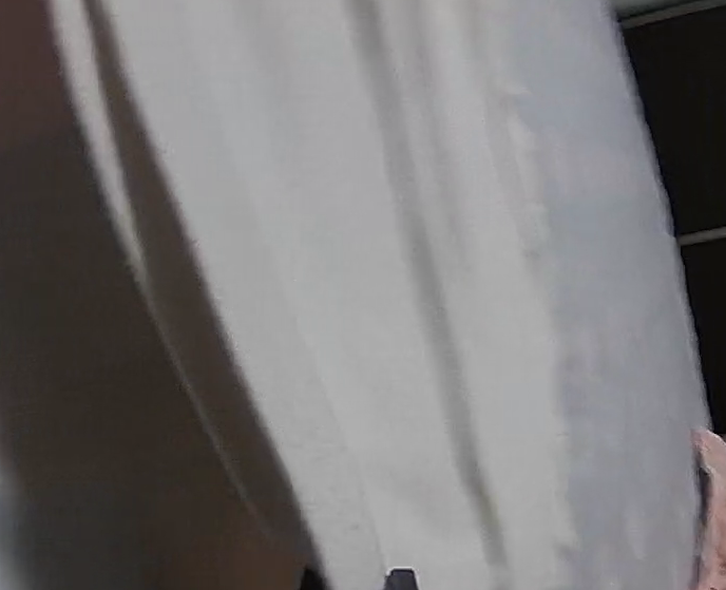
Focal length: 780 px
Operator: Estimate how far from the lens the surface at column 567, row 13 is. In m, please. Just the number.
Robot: 0.99
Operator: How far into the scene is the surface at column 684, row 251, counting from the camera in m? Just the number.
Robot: 2.51
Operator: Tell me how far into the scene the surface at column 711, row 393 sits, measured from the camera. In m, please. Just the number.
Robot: 2.49
